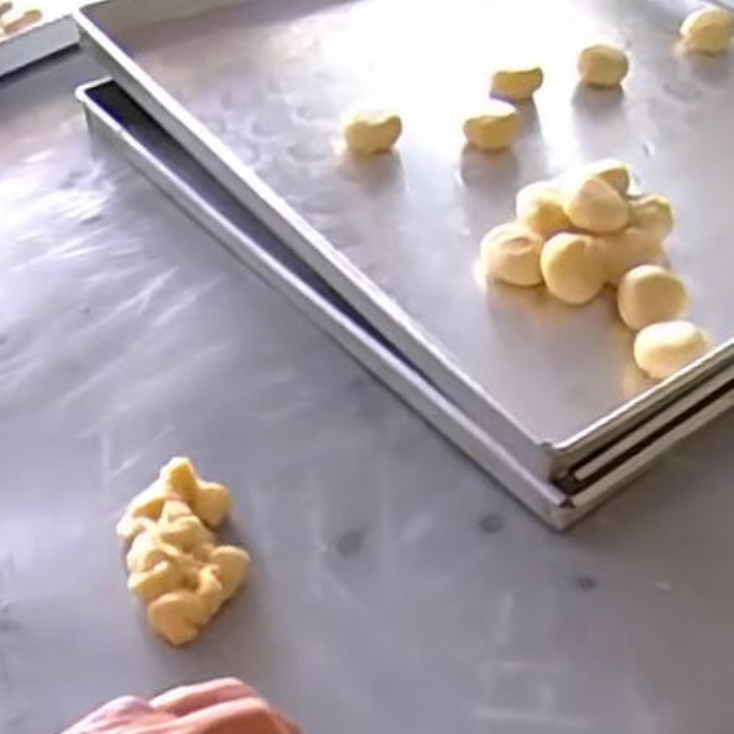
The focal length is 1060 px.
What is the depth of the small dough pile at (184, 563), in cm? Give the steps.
Edge pixels: (229, 496), (134, 598)
Real size ≈ 6.7 cm
Size in pixels = √((229 - 134)² + (598 - 496)²) = 139 px
Distance = focal length × real size / size in pixels = 1060 × 6.7 / 139 = 51.1 cm
